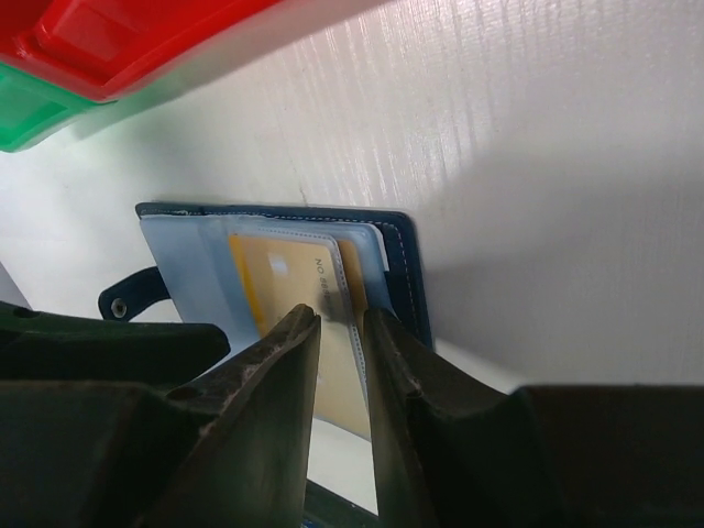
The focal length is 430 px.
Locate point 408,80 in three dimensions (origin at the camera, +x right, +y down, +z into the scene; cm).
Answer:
(1.5, -4.5, 10.8)

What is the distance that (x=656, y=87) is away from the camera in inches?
3.15

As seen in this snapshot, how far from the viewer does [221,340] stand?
189 millimetres

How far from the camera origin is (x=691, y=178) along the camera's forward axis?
0.083 metres

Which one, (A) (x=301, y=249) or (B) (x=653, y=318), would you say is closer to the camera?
(B) (x=653, y=318)

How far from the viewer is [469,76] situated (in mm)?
99

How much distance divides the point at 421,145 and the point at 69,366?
15.9cm

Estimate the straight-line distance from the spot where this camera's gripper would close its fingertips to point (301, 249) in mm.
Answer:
27

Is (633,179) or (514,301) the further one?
(514,301)

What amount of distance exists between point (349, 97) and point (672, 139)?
76 millimetres

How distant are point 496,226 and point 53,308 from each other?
52.0 cm

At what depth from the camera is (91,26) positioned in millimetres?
106

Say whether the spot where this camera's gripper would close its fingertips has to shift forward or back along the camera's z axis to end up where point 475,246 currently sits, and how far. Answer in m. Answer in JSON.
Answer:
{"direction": "back", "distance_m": 0.030}

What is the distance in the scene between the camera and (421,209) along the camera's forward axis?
0.407 ft

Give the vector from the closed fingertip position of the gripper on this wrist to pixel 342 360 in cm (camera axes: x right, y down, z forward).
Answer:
(0.0, 2.1, 2.2)

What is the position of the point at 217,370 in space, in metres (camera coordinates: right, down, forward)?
(-0.026, 0.022, 0.086)

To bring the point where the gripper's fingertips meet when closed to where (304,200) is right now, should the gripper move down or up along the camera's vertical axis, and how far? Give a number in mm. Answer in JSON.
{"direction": "up", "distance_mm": 40}

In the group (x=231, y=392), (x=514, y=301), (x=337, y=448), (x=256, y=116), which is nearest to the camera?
(x=231, y=392)

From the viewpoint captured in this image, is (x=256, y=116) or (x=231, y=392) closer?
(x=231, y=392)

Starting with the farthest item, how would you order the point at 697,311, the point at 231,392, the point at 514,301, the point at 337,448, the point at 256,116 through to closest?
the point at 337,448
the point at 256,116
the point at 514,301
the point at 697,311
the point at 231,392

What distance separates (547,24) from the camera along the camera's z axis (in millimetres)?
85

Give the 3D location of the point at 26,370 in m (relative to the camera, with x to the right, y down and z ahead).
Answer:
(-0.125, 0.042, 0.166)

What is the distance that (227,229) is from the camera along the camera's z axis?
17.8cm

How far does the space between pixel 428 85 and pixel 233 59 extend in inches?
2.75

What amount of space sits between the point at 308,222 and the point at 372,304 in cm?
3.6

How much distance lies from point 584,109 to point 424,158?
40mm

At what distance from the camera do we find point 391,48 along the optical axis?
107mm
